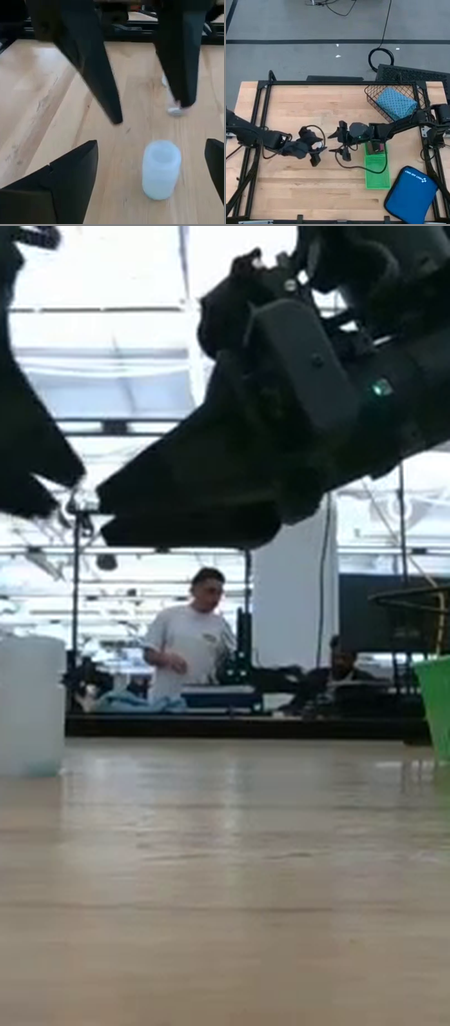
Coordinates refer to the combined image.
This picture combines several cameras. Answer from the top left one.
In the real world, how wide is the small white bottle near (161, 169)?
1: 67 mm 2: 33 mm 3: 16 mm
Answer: 2
